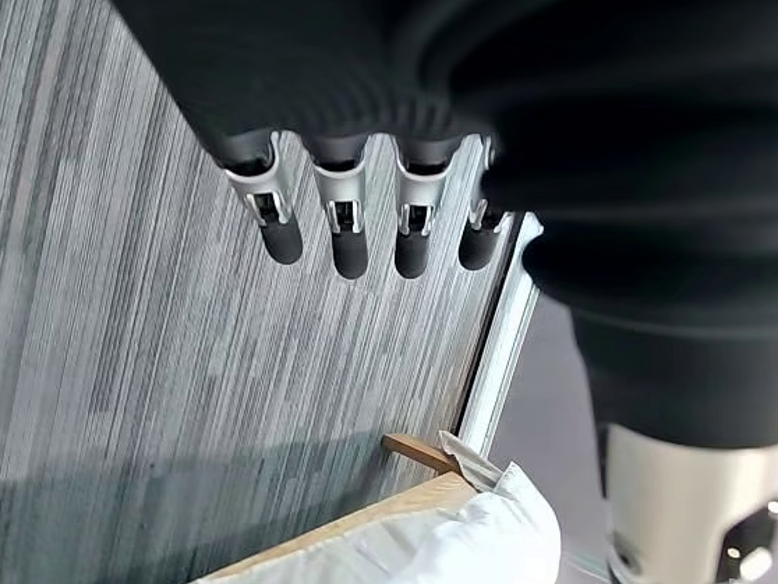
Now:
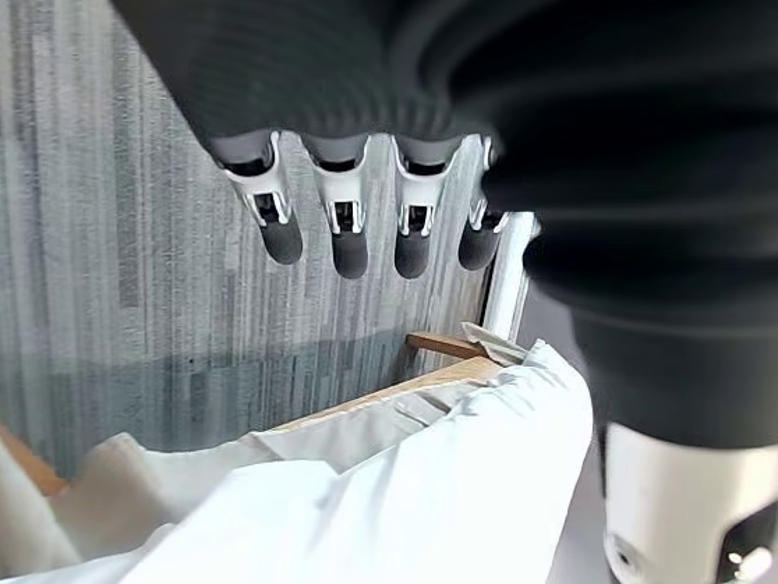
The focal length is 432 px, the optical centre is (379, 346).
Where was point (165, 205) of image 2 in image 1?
[156, 314]
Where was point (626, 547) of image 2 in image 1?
on the gripper
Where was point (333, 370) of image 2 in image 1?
[302, 471]
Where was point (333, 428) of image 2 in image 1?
[287, 576]
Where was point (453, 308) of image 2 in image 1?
[433, 411]
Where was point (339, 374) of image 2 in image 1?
[307, 476]
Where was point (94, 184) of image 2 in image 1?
[88, 294]
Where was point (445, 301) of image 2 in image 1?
[425, 404]
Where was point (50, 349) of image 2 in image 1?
[3, 454]
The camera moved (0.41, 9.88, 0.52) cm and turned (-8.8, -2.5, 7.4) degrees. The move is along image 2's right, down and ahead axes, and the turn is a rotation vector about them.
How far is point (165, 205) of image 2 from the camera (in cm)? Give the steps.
Same point in image 1: (156, 314)
Lens distortion: small
With the camera's turn undone = (156, 314) rotated by (8.8, 2.5, -7.4) degrees = (169, 276)
Disparity in y = 276 - 205 = 71 px
Pixels from centre = 276 - 346 = -70 px
Depth = (focal length × move down - pixels from centre × move ahead) / disparity = (432 × 9.88 - (-70) × 0.52) / 71 = (4268.16 - (-36.4)) / 71 = 4304.56 / 71 = 60.6 cm
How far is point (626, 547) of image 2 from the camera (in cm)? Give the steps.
Same point in image 1: it moves with the camera, so can't triangulate
Depth by eye ≈ 7.6 cm
